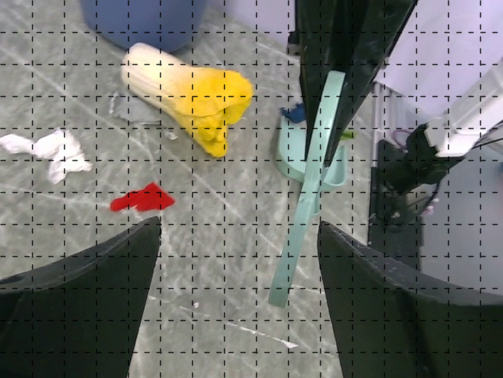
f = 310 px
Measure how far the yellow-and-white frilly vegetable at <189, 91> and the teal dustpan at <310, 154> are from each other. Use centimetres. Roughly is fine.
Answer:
31 centimetres.
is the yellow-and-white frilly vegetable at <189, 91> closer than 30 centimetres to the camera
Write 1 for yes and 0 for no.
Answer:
0
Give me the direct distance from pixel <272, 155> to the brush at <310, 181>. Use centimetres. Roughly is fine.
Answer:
37 centimetres.
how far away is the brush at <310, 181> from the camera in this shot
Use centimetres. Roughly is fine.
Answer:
18 centimetres.
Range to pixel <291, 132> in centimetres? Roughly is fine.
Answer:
59 centimetres.
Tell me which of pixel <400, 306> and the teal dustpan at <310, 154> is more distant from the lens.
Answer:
The teal dustpan at <310, 154>.
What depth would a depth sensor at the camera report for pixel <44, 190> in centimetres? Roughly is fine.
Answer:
39 centimetres.
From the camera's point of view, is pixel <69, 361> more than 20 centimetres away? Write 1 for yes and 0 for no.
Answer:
0
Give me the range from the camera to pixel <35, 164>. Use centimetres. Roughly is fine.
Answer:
40 centimetres.
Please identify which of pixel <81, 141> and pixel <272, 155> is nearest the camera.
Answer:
Pixel <81, 141>.
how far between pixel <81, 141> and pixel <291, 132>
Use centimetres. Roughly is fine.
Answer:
36 centimetres.
